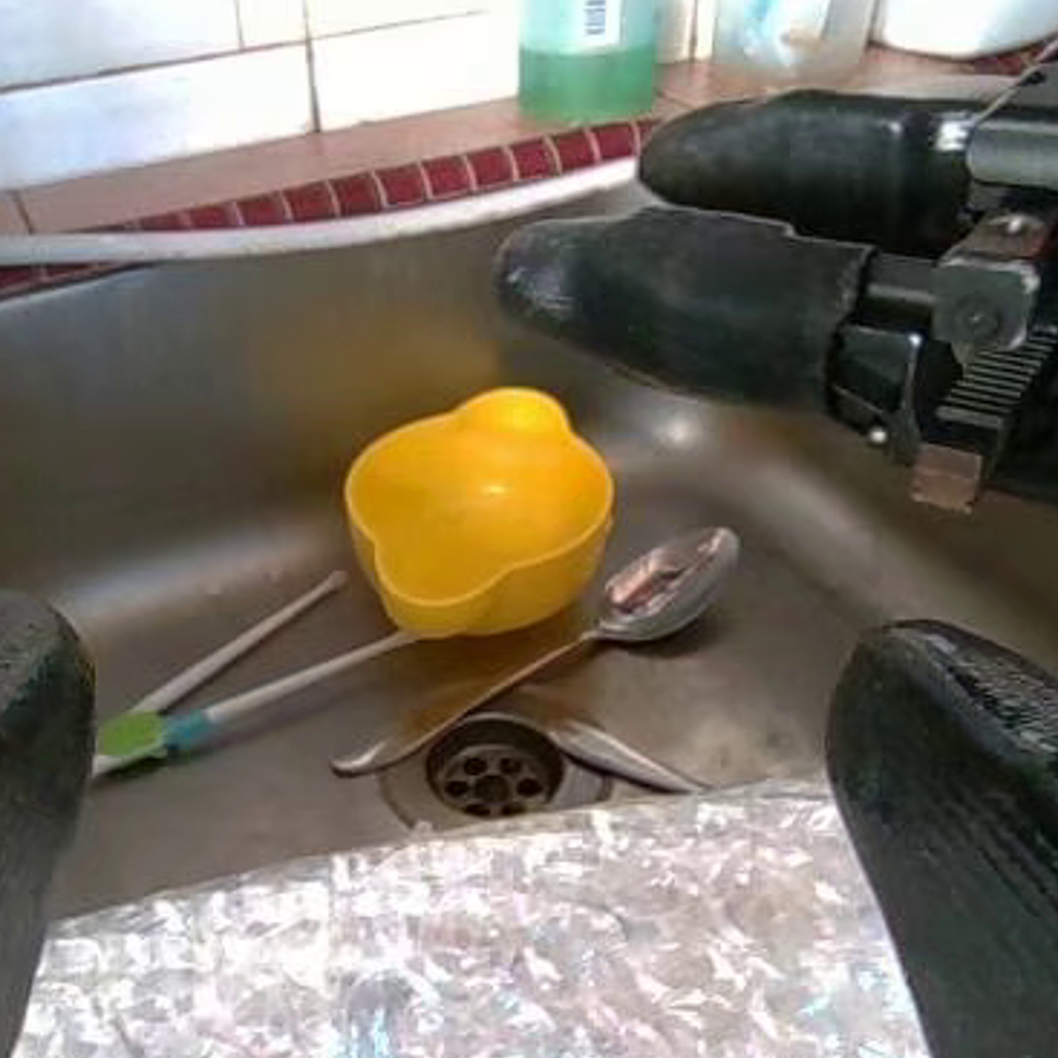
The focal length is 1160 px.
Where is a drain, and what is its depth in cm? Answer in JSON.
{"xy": [494, 768], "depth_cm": 43.5}
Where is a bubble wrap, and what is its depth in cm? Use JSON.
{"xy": [595, 1056], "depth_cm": 12.7}
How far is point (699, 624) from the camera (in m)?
0.48
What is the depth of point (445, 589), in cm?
44.5
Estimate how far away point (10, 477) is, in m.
0.44
